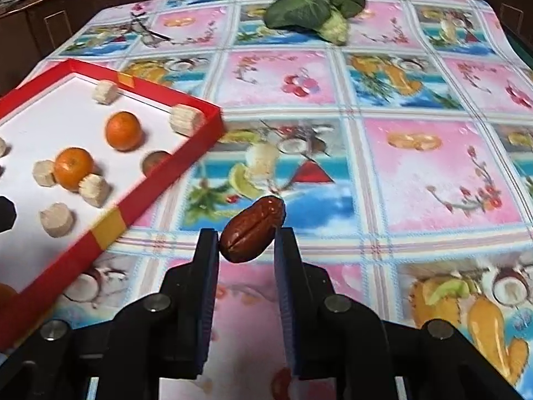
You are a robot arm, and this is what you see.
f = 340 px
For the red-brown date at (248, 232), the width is 1.5cm.
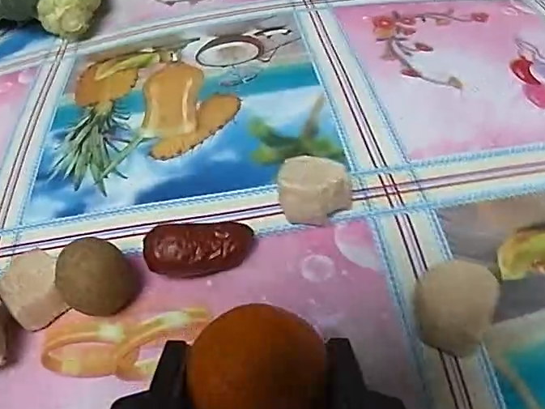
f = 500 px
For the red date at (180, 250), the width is 1.5cm.
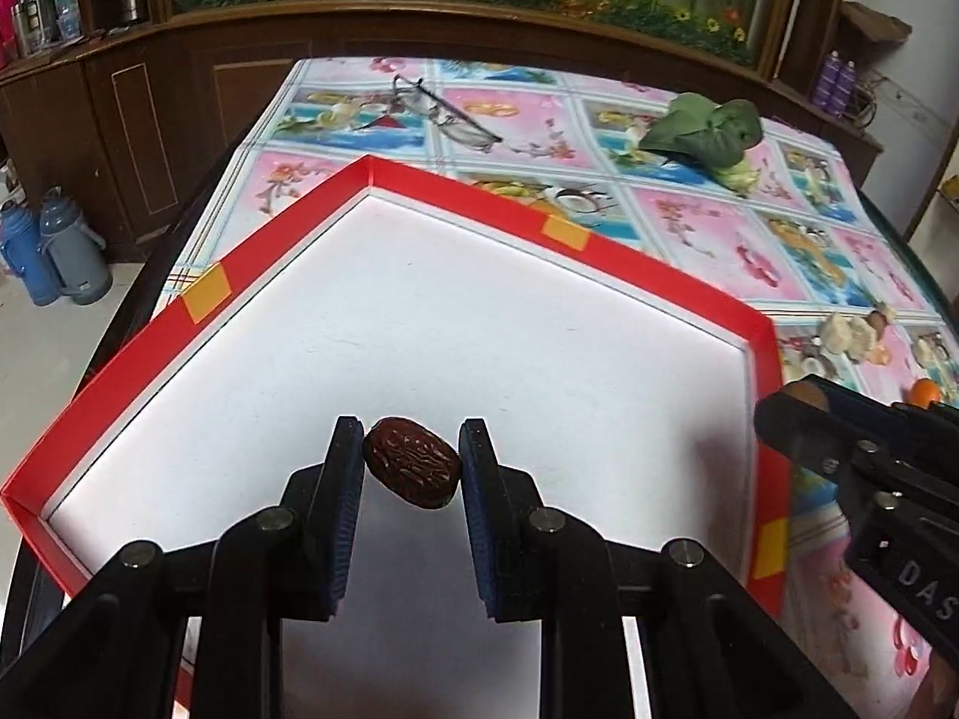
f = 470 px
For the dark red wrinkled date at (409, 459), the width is 1.7cm.
